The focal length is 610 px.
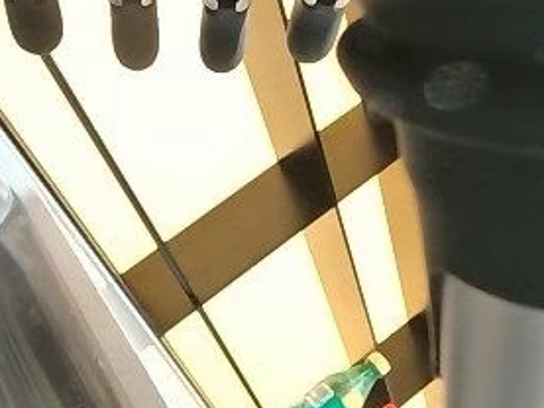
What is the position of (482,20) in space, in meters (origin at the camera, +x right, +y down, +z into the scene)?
(0.015, -0.014, 0.048)

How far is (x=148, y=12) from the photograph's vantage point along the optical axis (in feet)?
0.49

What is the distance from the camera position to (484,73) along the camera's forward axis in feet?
0.16

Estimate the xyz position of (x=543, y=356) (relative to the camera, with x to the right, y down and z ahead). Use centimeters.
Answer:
(2.2, 1.3, 5.7)

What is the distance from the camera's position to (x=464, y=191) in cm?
5.4

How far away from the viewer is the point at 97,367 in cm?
28.8

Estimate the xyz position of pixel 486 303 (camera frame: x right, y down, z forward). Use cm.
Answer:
(1.8, 0.9, 5.8)

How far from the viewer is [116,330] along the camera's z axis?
1.000ft

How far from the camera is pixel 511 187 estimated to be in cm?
5.2

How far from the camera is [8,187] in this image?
1.174 ft

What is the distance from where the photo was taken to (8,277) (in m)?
0.33

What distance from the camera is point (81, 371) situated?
0.946 feet
